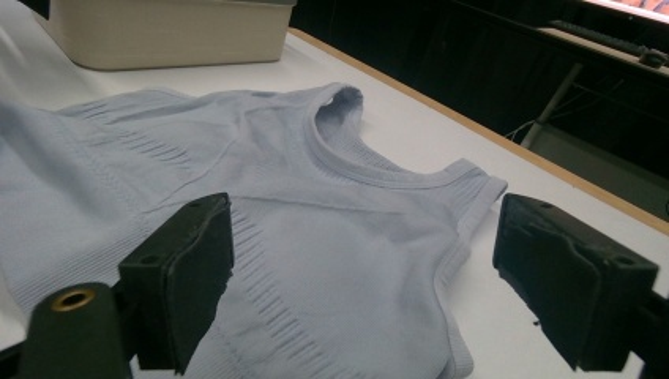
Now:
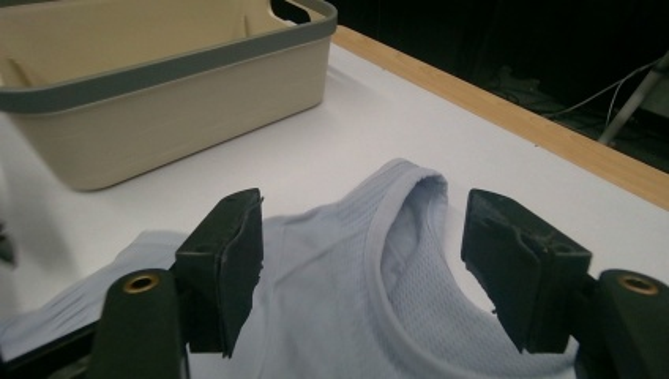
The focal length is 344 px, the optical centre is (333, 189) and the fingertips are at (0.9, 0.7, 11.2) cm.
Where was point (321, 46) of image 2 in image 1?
[283, 12]
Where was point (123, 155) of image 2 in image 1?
[132, 46]
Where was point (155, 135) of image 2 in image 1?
[158, 37]
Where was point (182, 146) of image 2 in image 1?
[174, 56]
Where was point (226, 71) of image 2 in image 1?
[216, 5]
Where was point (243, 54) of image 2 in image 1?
out of view
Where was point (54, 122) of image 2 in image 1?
out of view
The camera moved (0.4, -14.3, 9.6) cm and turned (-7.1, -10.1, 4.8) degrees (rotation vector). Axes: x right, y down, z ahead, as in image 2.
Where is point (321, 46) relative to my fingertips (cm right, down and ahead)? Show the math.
Same point in image 1: (283, 12)
Lens distortion: small
Corrected for the turn = (283, 12) rotated by (7.1, 10.1, -4.8) degrees = (325, -40)
Parallax in y = -40 − 46 = -86 px
Pixels from centre = -40 − 189 = -229 px
Depth = (focal length × move down − pixels from centre × move ahead) ÷ parallax = (344 × (-14.3) − (-229) × 9.6) ÷ (-86) = (-4919.2 − (-2198.4)) ÷ (-86) = -2720.8 ÷ (-86) = 31.6 cm
Right of the camera = (x − centre x) × depth ÷ focal length = (321 − 333) × 31.6 ÷ 344 = -1.1 cm
Down from the camera = (y − centre y) × depth ÷ focal length = (46 − 189) × 31.6 ÷ 344 = -13.1 cm
From the fingertips = (right, down, depth) − fingertips = (-1.1, -13.1, 31.6) − (0.9, 0.7, 11.2) = (-2.0, -13.8, 20.4) cm
Between the fingers? no
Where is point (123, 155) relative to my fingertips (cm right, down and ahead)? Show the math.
Same point in image 1: (132, 46)
Lens distortion: small
Corrected for the turn = (132, 46) rotated by (7.1, 10.1, -4.8) degrees = (186, 23)
Parallax in y = 23 − 155 = -132 px
Pixels from centre = 23 − 189 = -166 px
Depth = (focal length × move down − pixels from centre × move ahead) ÷ parallax = (344 × (-14.3) − (-166) × 9.6) ÷ (-132) = (-4919.2 − (-1593.6)) ÷ (-132) = -3325.6 ÷ (-132) = 25.2 cm
Right of the camera = (x − centre x) × depth ÷ focal length = (123 − 333) × 25.2 ÷ 344 = -15.4 cm
Down from the camera = (y − centre y) × depth ÷ focal length = (155 − 189) × 25.2 ÷ 344 = -2.5 cm
From the fingertips = (right, down, depth) − fingertips = (-15.4, -2.5, 25.2) − (0.9, 0.7, 11.2) = (-16.3, -3.2, 14.0) cm
Between the fingers? no
